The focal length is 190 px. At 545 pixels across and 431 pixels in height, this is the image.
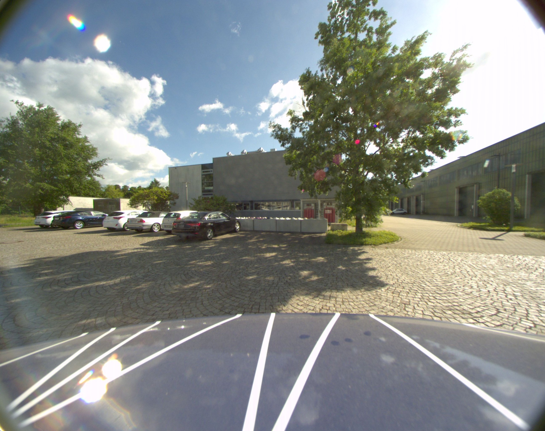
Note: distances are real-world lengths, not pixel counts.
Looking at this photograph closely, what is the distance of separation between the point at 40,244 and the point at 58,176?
1347 centimetres

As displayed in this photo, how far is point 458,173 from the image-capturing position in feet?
112

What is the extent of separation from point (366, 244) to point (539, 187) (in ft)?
92.3

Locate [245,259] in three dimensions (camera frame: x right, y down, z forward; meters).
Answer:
(-0.95, 1.42, 6.53)

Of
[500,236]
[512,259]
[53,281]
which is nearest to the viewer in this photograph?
[53,281]

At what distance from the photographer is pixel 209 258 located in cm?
671

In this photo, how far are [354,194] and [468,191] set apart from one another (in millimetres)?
36286

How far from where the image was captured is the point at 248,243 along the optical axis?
30.5ft

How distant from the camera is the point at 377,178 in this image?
8363mm

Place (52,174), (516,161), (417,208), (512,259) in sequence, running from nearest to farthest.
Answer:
(512,259), (52,174), (516,161), (417,208)

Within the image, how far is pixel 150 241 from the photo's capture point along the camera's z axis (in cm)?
992

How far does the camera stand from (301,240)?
9800 millimetres

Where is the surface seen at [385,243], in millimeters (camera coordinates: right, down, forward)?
(4806, 1118, 8250)

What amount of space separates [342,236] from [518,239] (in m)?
8.61

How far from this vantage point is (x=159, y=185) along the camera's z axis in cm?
6946

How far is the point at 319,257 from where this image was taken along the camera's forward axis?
660cm

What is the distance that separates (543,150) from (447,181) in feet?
60.6

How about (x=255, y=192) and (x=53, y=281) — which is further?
(x=255, y=192)

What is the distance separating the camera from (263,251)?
7.65 meters

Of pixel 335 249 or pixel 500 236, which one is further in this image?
pixel 500 236

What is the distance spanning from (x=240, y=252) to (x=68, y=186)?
26523 millimetres

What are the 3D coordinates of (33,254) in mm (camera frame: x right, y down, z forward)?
(-9592, 1453, 7651)

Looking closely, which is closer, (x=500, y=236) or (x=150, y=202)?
(x=500, y=236)
